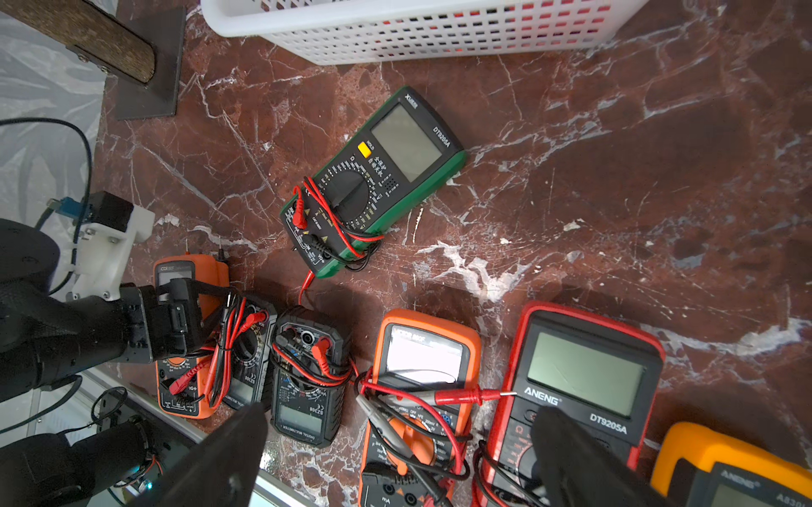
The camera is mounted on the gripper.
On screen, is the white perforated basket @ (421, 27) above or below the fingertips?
above

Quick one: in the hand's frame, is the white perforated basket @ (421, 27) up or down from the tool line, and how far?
13.3 cm up

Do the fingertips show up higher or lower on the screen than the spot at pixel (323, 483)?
higher

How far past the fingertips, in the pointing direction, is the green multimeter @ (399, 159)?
19.5 cm

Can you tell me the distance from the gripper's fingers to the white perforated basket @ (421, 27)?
23.1 cm

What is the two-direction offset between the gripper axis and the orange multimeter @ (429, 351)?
2.5 cm to the right, 7.3 cm down

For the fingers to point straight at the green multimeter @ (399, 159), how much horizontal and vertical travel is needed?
0.0 cm to the right, 4.6 cm up

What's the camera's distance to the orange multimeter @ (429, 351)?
22.0 cm

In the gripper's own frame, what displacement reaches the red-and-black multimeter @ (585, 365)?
12.7 cm to the right, 6.1 cm down, 8.0 cm forward

